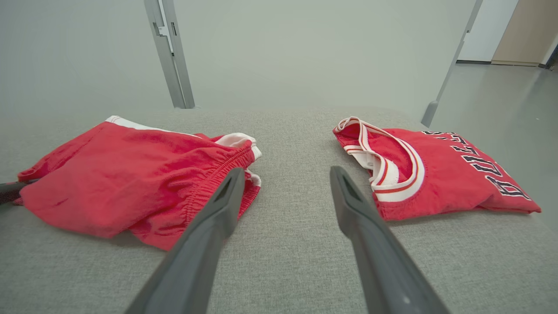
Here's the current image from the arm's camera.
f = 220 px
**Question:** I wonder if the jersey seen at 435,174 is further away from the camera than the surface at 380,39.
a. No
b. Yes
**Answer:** a

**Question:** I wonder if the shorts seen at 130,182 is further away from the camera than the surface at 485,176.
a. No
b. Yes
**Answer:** a

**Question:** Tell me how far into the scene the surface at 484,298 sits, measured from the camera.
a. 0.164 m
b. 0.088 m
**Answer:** a

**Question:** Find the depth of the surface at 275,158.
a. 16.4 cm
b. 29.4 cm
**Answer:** b

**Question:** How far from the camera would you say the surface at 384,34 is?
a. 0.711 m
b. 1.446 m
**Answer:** a

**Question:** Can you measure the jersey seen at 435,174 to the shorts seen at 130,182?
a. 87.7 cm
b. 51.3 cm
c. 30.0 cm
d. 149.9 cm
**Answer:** c

